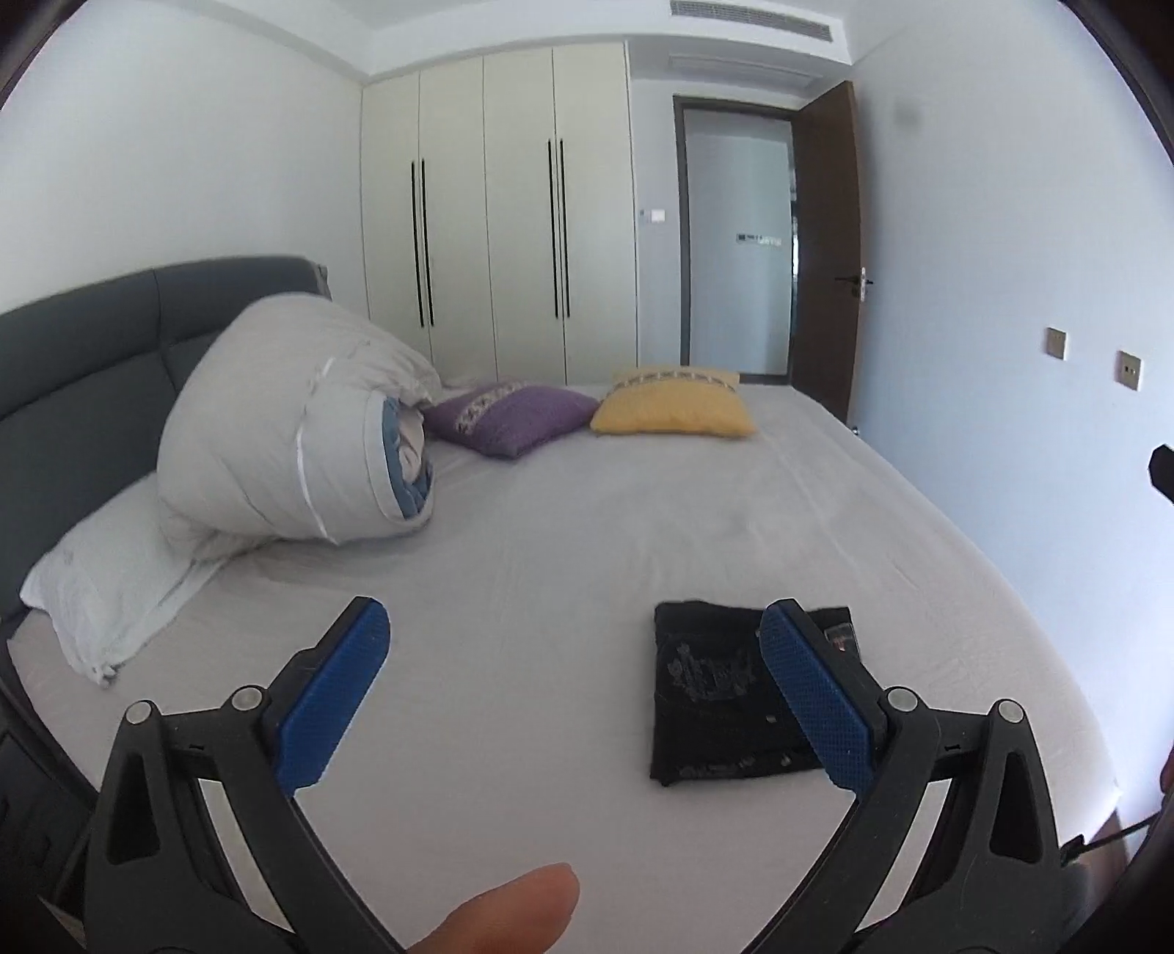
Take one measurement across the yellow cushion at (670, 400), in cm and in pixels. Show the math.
Physical span ≈ 40.0 cm
Edges: (604, 399), (743, 402)
Apparent span = √((743 - 604)² + (402 - 399)²) = 139 px
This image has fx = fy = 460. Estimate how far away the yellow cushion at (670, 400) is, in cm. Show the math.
Distance from the camera = focal length · physical span / apparent span = 460 · 40.0 / 139 = 132.4 cm
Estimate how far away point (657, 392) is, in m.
1.26
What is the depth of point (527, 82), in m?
1.80
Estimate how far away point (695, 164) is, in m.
2.90
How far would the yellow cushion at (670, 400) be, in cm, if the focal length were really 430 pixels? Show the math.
Distance from the camera = focal length · physical span / apparent span = 430 · 40.0 / 139 = 123.7 cm
